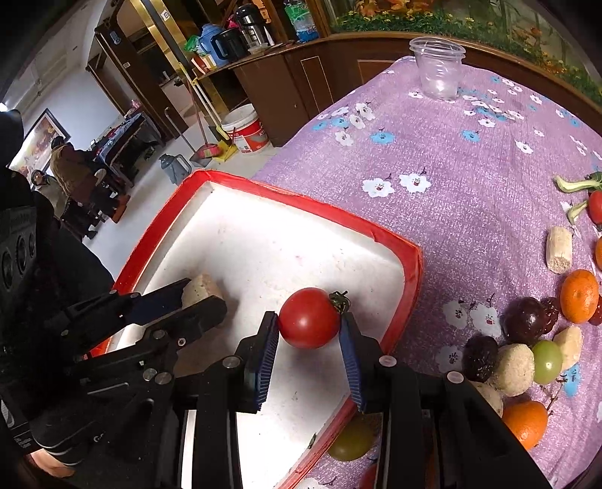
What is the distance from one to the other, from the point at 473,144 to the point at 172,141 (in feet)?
12.11

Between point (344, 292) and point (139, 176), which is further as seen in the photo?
point (139, 176)

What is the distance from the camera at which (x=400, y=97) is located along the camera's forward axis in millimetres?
239

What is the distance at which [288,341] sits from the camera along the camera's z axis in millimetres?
112

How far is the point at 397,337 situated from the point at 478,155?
0.20 meters

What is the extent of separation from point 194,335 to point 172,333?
14 mm

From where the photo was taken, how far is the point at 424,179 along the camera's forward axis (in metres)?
0.17

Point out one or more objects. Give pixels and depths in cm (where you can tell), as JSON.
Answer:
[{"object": "green grape", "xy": [546, 362]}, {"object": "clear plastic cup", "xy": [438, 67]}, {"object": "white bucket", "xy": [246, 129], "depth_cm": 144.9}, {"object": "red tomato", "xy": [309, 318], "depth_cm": 10.6}]

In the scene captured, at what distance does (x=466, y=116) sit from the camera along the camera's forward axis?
7.61 inches

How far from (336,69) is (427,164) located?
1203 mm

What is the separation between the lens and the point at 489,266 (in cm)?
12.0

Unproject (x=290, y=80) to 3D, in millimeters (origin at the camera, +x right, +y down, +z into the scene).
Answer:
(-92, -970, 985)

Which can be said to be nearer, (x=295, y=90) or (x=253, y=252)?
(x=253, y=252)

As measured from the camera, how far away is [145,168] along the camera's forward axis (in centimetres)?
261.1

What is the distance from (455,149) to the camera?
0.571 feet

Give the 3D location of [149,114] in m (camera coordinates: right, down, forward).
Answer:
(-2.252, -2.075, 2.252)

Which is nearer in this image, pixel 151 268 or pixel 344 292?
pixel 344 292

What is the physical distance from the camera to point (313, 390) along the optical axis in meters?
0.12
